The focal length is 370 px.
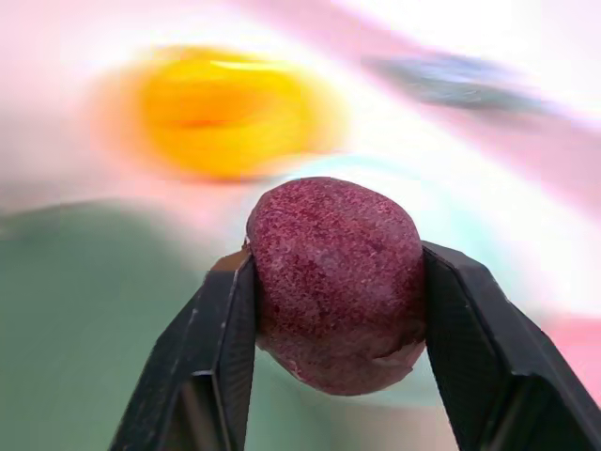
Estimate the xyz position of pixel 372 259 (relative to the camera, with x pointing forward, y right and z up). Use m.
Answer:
(0.083, 0.017, -0.008)

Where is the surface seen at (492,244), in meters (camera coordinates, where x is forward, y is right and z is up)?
(0.272, 0.145, -0.015)

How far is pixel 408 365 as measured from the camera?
88 mm

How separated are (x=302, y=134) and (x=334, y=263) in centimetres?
26.4

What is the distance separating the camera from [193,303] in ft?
0.228

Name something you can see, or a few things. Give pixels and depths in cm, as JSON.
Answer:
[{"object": "reddish-purple ball", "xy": [333, 277], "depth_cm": 8.0}]

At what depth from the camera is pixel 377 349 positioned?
8.2 centimetres

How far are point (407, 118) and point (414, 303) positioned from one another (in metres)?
0.346

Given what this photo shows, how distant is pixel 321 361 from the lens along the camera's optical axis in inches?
3.23

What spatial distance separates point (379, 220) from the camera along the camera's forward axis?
0.291 ft

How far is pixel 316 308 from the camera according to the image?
0.079 meters

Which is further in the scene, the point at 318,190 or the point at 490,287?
the point at 318,190

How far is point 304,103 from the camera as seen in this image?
14.49 inches

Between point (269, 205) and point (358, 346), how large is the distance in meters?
0.039

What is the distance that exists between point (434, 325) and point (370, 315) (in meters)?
0.015

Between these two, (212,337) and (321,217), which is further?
(321,217)

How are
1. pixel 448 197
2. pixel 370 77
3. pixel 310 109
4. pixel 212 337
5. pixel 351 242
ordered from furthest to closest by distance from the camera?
pixel 370 77, pixel 310 109, pixel 448 197, pixel 351 242, pixel 212 337

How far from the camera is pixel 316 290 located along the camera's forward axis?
0.079m
